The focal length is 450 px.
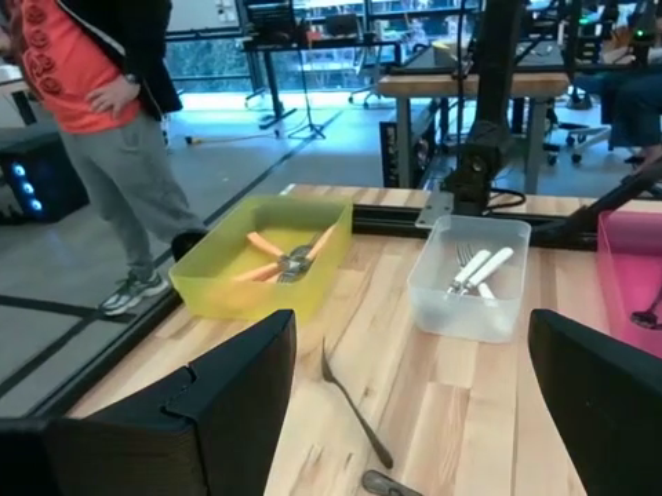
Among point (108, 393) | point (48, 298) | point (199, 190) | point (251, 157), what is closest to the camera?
point (108, 393)

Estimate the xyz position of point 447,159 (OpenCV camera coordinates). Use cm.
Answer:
(76.0, -57.8, 285.4)

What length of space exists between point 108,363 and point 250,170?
315.1 cm

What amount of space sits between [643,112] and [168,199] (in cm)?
202.5

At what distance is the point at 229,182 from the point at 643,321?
3176 millimetres

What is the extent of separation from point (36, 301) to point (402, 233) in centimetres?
224.4

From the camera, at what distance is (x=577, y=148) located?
300.4 cm

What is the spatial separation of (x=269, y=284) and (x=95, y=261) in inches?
94.38

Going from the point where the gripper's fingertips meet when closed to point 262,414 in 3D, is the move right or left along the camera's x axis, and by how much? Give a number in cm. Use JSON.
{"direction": "left", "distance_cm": 3.3}

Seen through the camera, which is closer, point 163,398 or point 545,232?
point 163,398

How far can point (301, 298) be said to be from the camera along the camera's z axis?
1.794 ft

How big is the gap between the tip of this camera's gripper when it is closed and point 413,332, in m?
0.429

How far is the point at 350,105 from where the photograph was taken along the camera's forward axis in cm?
488.8

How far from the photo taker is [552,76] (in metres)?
1.649

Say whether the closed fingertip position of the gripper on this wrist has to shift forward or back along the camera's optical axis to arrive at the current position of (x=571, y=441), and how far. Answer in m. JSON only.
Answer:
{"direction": "back", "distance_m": 0.024}

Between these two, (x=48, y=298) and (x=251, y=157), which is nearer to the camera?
(x=48, y=298)

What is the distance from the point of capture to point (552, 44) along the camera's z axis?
204.4cm

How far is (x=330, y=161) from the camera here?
3517mm

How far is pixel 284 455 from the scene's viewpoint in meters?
0.406

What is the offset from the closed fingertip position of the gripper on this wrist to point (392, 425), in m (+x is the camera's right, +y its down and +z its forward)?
(0.038, 0.147, 0.308)

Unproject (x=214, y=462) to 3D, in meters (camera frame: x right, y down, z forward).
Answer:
(-0.017, 0.031, 0.066)

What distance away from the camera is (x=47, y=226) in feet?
10.203

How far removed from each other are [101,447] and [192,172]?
3829mm

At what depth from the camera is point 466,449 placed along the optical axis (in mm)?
382

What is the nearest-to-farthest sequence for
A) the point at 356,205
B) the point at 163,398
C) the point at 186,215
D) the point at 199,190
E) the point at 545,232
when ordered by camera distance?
the point at 163,398 < the point at 545,232 < the point at 356,205 < the point at 186,215 < the point at 199,190

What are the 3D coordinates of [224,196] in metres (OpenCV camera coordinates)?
(-0.730, -0.357, 3.171)
